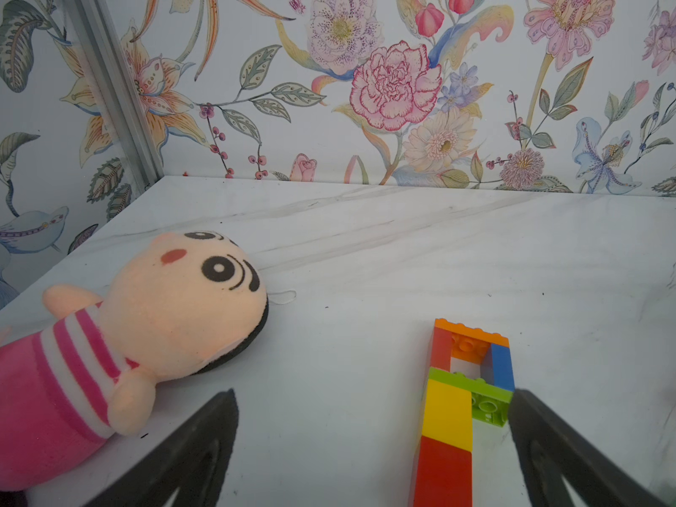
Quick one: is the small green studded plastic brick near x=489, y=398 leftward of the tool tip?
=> No
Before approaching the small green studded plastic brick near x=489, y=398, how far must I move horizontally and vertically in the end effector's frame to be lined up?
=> 8.3 centimetres right and 9.5 centimetres down
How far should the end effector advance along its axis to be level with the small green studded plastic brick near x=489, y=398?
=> Approx. 7.4 centimetres
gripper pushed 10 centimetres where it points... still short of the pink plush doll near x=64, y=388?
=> No
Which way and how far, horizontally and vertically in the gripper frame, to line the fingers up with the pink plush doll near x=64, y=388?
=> 17.2 centimetres left and 4.9 centimetres down
